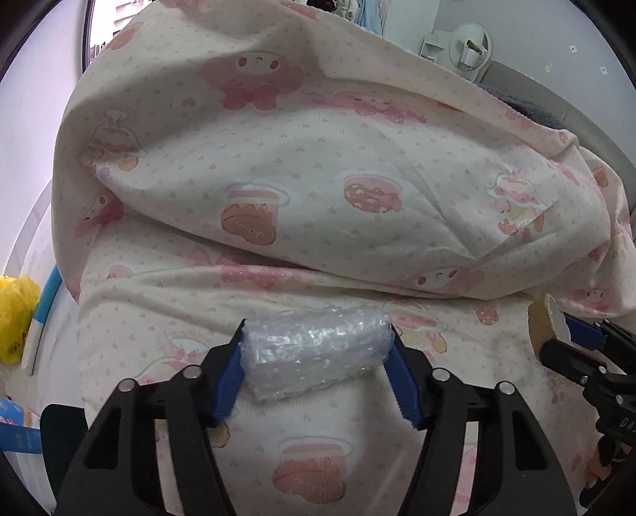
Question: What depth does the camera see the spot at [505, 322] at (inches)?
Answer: Roughly 6.1 in

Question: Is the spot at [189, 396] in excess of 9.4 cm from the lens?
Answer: No

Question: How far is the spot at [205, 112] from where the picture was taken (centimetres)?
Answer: Roughly 12.4 cm

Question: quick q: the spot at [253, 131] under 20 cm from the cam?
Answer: Yes

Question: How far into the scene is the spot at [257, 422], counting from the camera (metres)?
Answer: Roughly 0.084 m

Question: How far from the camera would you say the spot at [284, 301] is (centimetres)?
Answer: Roughly 12.7 cm

